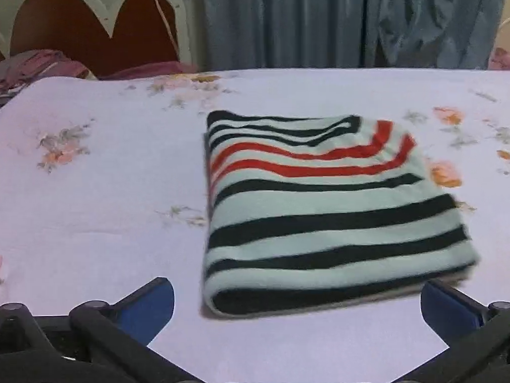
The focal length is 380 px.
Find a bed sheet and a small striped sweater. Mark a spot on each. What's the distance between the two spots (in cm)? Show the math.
Bed sheet: pixel (76, 198), depth ≈ 37.1 cm
Small striped sweater: pixel (328, 212), depth ≈ 30.1 cm
Difference in the image plane ≈ 27.4 cm
Depth difference = 37.1 − 30.1 = 7.0 cm
Total distance = √(difference in the image plane² + depth difference²) = √(27.4² + 7.0²) = 28.3 cm
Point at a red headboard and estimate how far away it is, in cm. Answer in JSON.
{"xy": [57, 18], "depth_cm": 140.4}
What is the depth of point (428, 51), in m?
1.528
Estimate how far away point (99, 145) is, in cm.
46.4
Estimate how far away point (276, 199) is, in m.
0.306
